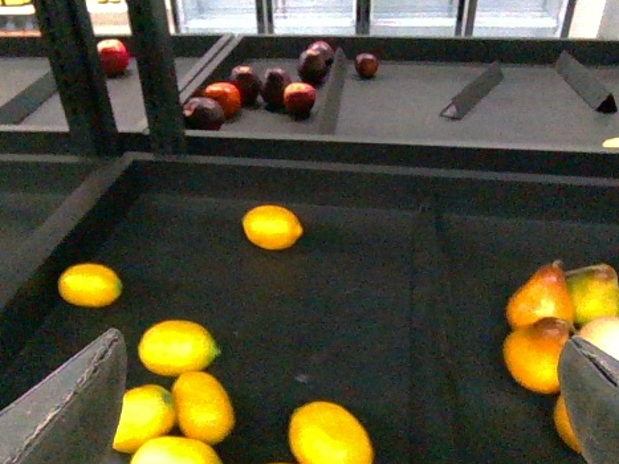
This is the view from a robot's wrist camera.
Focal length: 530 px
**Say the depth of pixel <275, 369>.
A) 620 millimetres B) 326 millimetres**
A

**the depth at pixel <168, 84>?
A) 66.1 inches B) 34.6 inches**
B

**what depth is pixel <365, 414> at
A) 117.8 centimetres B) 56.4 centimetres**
B

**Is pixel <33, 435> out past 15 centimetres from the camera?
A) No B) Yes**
A

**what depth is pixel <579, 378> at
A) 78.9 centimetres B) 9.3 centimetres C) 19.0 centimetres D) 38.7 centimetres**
B

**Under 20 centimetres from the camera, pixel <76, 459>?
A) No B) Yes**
B

